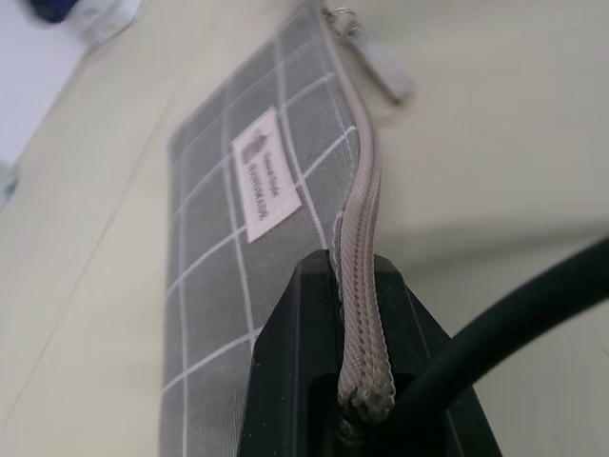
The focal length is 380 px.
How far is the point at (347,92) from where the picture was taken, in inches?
Roughly 5.1 in
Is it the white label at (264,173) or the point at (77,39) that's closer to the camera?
The white label at (264,173)
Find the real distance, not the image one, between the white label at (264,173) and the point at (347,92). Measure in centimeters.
Roughly 4.2 cm
